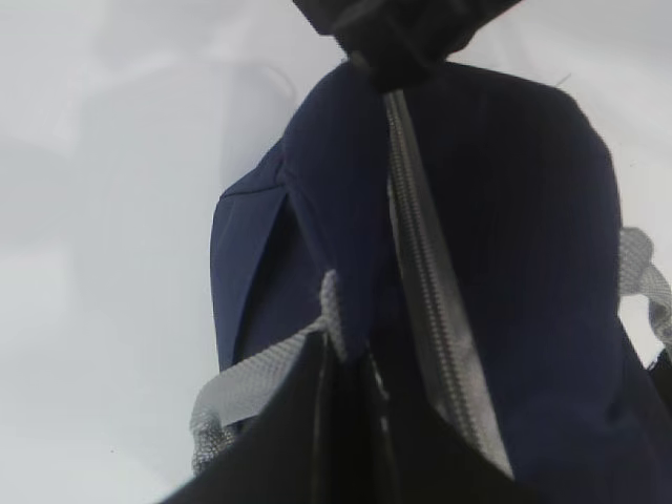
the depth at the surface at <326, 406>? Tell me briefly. The surface at <326, 406> has a depth from the camera of 8.8 cm.
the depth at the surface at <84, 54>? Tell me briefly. The surface at <84, 54> has a depth from the camera of 38.0 cm.
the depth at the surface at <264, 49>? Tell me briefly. The surface at <264, 49> has a depth from the camera of 36.6 cm.
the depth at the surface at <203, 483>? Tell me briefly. The surface at <203, 483> has a depth from the camera of 6.4 cm.
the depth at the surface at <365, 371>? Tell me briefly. The surface at <365, 371> has a depth from the camera of 10.4 cm.
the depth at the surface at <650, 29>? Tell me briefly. The surface at <650, 29> has a depth from the camera of 34.7 cm.
